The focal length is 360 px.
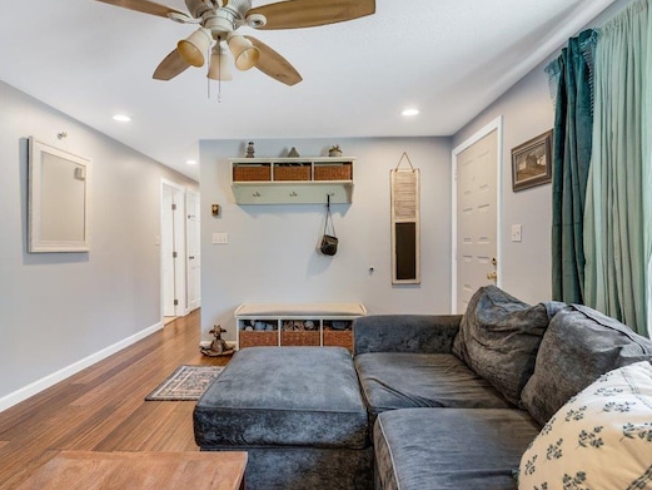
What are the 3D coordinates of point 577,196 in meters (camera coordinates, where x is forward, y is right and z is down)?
(1.87, 1.26, -0.24)

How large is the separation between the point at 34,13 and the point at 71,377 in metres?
2.78

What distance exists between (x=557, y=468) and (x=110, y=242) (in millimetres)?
4163

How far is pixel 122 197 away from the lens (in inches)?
159

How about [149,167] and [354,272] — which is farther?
[149,167]

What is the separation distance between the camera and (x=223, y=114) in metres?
3.20

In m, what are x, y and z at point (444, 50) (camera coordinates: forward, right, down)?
(2.26, 0.73, -1.19)

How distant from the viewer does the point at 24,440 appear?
2.08 metres

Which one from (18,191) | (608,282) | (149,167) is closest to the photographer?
(608,282)

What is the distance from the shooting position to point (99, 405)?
2.55 meters

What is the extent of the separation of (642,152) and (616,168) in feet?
0.38

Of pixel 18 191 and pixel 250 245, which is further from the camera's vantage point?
pixel 250 245

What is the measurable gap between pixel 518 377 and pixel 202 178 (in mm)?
3439

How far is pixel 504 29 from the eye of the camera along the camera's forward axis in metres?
2.07

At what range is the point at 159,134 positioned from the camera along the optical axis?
3744 mm

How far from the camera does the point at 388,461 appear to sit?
4.04ft

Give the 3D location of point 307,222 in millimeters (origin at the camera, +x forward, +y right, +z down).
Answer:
(3931, -215, -245)

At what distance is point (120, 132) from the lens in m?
3.65

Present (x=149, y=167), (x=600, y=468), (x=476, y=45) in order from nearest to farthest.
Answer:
(x=600, y=468)
(x=476, y=45)
(x=149, y=167)

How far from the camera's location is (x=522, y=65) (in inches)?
97.8

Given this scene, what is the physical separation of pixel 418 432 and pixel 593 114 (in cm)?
170

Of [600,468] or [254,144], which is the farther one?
[254,144]

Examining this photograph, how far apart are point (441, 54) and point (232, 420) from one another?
7.84 ft
